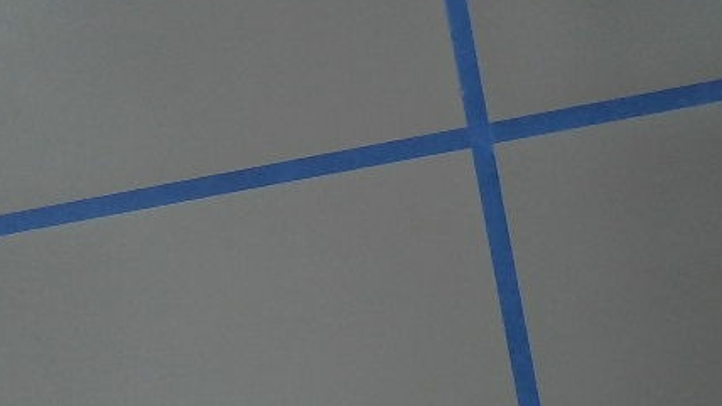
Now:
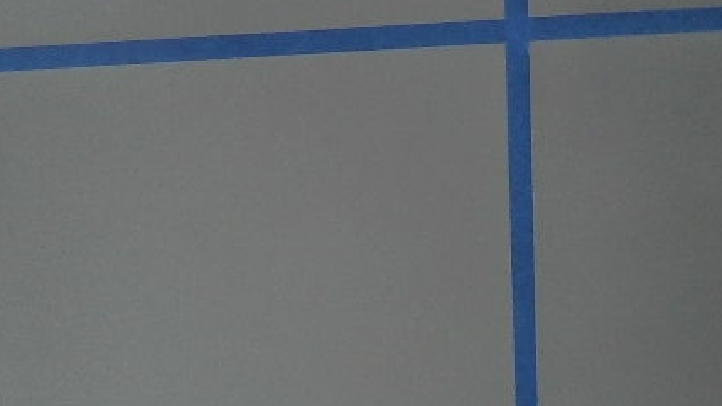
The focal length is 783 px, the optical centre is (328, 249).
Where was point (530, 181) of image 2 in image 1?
[513, 269]
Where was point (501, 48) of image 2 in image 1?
[468, 152]
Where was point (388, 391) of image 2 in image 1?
out of view
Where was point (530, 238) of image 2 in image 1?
[521, 322]
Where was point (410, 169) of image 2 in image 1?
[401, 272]
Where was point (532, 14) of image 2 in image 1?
[491, 119]
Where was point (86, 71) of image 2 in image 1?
[99, 221]
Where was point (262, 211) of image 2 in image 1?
[270, 327]
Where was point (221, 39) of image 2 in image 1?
[216, 178]
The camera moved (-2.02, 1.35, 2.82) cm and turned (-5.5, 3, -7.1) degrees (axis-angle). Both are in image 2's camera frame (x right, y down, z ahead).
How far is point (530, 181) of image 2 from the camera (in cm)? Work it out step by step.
In image 1: (513, 269)
Lens distortion: small
Corrected for the turn = (513, 269) rotated by (5.5, -3, 7.1) degrees = (471, 214)
Disparity in x = 471 - 530 = -59 px
Pixels from centre = 471 - 328 = 143 px
Depth = (focal length * move right - pixels from centre * move ahead) / disparity = (783 * (-2.02) - 143 * 2.82) / (-59) = (-1581.66 - 403.26) / (-59) = -1984.92 / (-59) = 33.6 cm
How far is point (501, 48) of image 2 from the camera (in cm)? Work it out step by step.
In image 1: (468, 152)
Lens distortion: small
Corrected for the turn = (468, 152) rotated by (5.5, -3, 7.1) degrees = (444, 92)
Disparity in x = 444 - 501 = -57 px
Pixels from centre = 444 - 328 = 116 px
Depth = (focal length * move right - pixels from centre * move ahead) / disparity = (783 * (-2.02) - 116 * 2.82) / (-57) = (-1581.66 - 327.12) / (-57) = -1908.78 / (-57) = 33.5 cm
